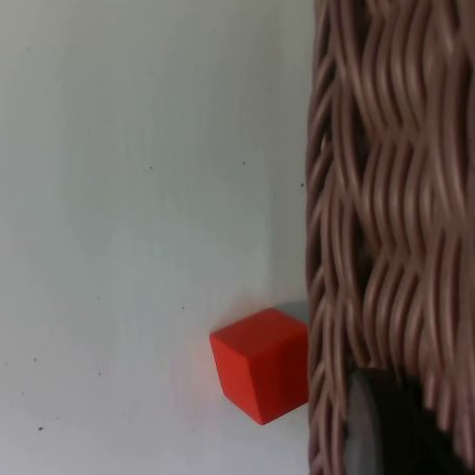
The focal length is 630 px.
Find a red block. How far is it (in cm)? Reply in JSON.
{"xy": [261, 351], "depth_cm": 22.9}
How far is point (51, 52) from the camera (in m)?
0.209
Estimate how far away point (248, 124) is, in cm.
24.2
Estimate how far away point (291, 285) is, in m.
0.262
